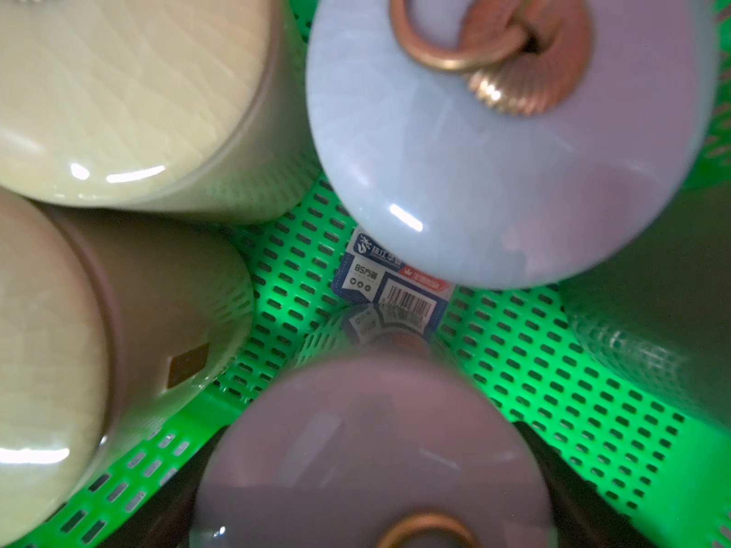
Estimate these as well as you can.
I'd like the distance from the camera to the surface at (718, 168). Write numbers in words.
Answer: five inches
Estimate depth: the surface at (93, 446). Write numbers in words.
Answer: three inches
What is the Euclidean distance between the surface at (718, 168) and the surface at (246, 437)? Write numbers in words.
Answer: eight inches
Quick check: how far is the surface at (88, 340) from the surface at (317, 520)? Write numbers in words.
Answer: two inches
